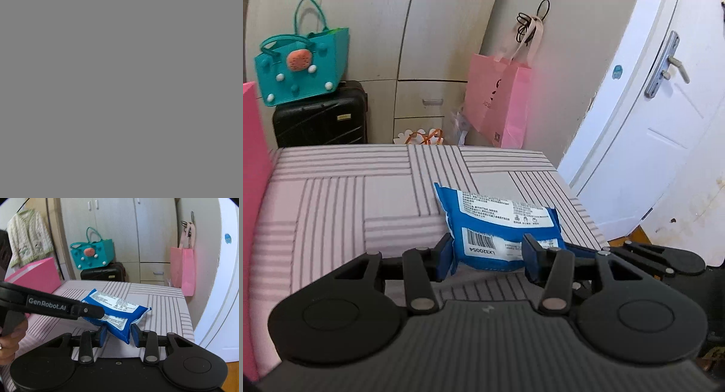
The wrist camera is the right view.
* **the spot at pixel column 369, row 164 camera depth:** 0.23 metres
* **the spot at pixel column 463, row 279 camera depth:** 0.17 metres
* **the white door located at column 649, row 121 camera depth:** 0.54 metres
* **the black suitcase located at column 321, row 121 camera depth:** 0.56 metres
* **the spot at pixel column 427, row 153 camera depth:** 0.28 metres
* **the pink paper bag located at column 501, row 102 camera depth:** 0.63 metres
